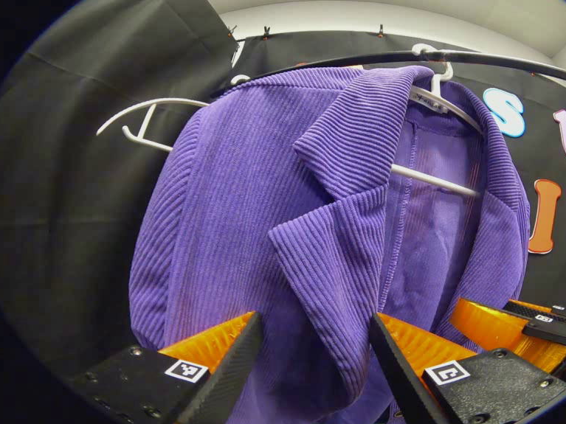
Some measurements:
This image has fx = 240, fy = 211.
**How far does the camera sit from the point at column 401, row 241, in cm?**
18.3 centimetres

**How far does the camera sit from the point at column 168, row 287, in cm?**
11.1 centimetres

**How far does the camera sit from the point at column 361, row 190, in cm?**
12.8 centimetres

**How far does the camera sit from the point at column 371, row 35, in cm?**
68.3 centimetres

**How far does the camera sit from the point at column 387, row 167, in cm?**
12.5 centimetres

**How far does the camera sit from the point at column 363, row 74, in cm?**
14.5 centimetres

